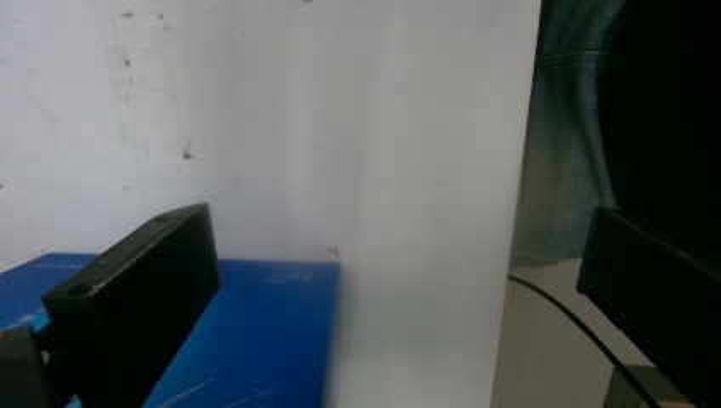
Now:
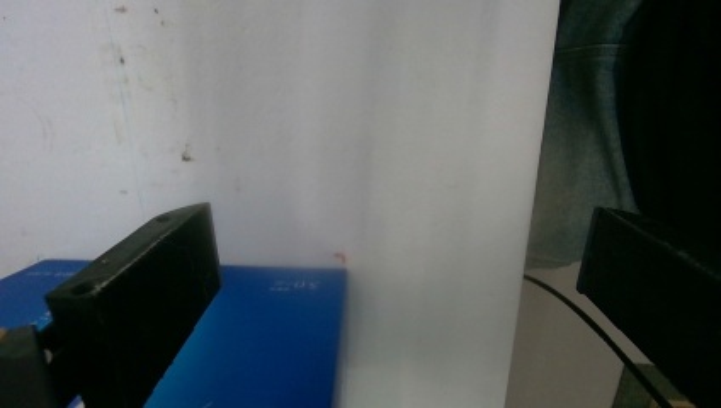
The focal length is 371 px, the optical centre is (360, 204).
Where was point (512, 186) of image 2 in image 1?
[497, 184]
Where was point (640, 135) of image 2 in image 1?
[619, 137]
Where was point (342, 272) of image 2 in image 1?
[336, 266]
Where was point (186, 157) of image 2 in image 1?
[187, 154]
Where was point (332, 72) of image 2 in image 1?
[327, 75]
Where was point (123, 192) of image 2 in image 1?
[125, 189]
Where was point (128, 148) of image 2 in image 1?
[131, 146]
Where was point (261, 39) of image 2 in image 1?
[259, 44]
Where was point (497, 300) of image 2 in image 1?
[483, 293]
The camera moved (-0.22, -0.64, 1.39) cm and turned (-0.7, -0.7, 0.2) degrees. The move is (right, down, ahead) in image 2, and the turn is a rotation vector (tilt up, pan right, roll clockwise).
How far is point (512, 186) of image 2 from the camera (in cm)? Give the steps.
In image 1: (497, 184)
Lens distortion: small
Corrected for the turn = (497, 184) rotated by (0.7, 0.7, -0.2) degrees = (502, 179)
Parallax in x = 502 - 512 = -10 px
Pixels from centre = 502 - 360 = 142 px
Depth = (focal length * move right - pixels from centre * move ahead) / parallax = (371 * (-0.22) - 142 * 1.39) / (-10) = (-81.62 - 197.38) / (-10) = -279 / (-10) = 27.9 cm
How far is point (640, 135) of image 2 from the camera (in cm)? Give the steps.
In image 1: (619, 137)
Lens distortion: small
Corrected for the turn = (619, 137) rotated by (0.7, 0.7, -0.2) degrees = (626, 131)
Parallax in x = 626 - 640 = -14 px
Pixels from centre = 626 - 360 = 266 px
Depth = (focal length * move right - pixels from centre * move ahead) / parallax = (371 * (-0.22) - 266 * 1.39) / (-14) = (-81.62 - 369.74) / (-14) = -451.36 / (-14) = 32.2 cm
